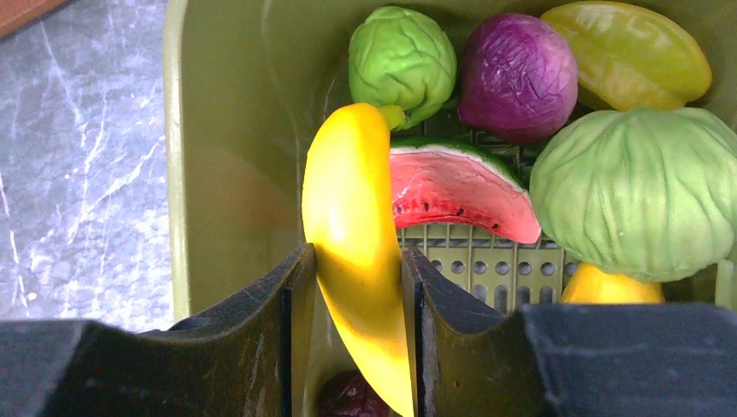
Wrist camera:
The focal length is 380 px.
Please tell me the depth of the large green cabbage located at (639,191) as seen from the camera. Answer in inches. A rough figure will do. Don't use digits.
six inches
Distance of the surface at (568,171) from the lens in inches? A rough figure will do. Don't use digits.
seven inches
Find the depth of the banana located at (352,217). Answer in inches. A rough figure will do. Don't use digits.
five inches
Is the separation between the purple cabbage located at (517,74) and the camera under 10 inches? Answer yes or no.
yes
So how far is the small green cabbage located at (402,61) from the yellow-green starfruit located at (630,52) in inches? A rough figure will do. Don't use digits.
five inches
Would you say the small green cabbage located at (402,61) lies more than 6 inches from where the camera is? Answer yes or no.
yes
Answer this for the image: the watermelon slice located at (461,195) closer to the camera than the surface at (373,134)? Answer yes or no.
no
